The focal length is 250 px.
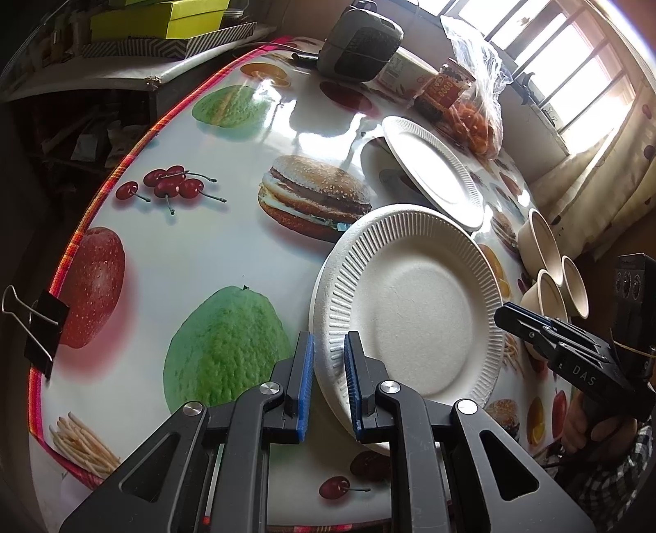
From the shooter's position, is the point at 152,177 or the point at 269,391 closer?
the point at 269,391

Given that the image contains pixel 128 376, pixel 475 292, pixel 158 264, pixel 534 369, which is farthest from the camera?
pixel 534 369

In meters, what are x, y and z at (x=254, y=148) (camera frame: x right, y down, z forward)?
(-0.060, -0.106, 0.187)

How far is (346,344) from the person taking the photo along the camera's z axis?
0.112 metres

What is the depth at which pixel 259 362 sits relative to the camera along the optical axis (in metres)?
0.130

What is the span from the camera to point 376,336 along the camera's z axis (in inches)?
5.87

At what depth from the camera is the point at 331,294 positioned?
0.425 feet

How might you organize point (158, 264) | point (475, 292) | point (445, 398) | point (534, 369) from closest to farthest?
point (158, 264), point (445, 398), point (475, 292), point (534, 369)

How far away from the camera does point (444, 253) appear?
18.8 cm

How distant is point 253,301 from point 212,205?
2.88 inches

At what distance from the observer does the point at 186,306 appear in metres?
0.126

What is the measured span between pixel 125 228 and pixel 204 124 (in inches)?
4.71

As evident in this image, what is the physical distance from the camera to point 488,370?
164 millimetres

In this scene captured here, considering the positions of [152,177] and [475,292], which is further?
[475,292]

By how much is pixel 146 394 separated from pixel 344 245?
0.458ft

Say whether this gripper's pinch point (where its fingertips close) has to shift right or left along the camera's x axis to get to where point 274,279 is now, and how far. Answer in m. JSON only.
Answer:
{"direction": "left", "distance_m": 0.032}

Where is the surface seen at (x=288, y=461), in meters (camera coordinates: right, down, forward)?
(-0.021, 0.104, 0.111)

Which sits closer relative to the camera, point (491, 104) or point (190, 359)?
point (190, 359)

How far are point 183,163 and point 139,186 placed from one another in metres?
0.038

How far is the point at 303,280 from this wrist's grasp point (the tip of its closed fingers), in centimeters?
4.5

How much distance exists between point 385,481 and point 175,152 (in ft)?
0.936

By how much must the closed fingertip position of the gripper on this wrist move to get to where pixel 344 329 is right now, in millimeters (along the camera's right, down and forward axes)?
(10, -5, 4)

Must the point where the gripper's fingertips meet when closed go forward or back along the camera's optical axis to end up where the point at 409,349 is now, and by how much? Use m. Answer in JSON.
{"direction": "forward", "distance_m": 0.025}

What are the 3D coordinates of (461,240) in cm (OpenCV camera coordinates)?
(11.1, -2.8, 18.6)

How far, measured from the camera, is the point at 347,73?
0.298 m

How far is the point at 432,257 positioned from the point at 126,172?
250mm

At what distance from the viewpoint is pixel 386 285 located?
16.3 cm
